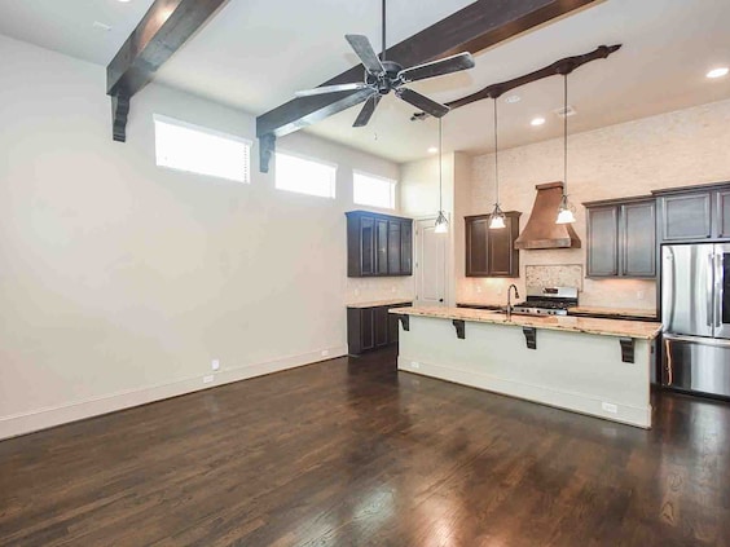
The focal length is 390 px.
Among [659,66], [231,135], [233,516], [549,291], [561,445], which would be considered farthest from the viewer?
[549,291]

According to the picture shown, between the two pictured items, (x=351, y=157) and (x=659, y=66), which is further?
(x=351, y=157)

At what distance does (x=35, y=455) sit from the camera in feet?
10.4

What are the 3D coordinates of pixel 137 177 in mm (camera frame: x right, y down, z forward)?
(-2623, -1104, 4356)

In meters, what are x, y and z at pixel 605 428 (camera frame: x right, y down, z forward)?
(2.30, 1.49, 3.78)

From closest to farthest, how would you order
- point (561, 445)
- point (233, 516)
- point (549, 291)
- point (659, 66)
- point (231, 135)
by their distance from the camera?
point (233, 516), point (561, 445), point (659, 66), point (231, 135), point (549, 291)

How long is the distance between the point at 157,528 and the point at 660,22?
547 centimetres

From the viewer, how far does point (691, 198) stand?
4.89 meters

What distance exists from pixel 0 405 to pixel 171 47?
3.62 meters

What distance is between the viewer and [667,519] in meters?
2.43

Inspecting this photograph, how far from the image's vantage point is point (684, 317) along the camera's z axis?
193 inches

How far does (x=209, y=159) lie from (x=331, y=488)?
425 centimetres

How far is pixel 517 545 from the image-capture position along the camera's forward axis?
2.18 m

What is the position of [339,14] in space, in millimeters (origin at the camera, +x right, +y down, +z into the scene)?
(-220, -2208, 3285)

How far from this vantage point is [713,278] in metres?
4.69

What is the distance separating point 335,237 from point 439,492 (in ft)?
15.3

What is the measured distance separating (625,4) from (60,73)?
5.24 meters

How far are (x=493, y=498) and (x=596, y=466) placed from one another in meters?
1.03

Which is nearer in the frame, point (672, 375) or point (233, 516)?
point (233, 516)

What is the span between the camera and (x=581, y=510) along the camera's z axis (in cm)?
251

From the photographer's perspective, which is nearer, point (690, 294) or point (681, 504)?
point (681, 504)

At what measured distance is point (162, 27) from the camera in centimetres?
299

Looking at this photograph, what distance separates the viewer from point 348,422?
12.8 ft
